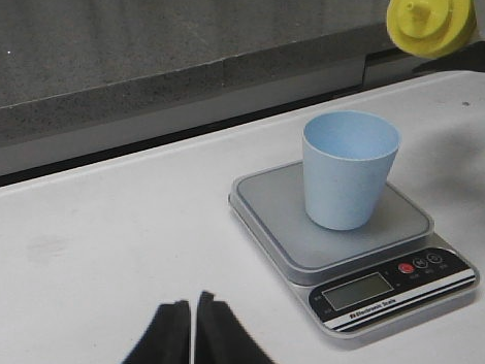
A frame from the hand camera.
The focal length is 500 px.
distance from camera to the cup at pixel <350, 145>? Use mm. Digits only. 447
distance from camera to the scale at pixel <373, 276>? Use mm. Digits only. 424
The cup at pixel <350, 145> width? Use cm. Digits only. 6.6
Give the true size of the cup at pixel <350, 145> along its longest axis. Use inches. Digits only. 4.0
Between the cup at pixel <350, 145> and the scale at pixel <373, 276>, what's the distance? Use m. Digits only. 0.116
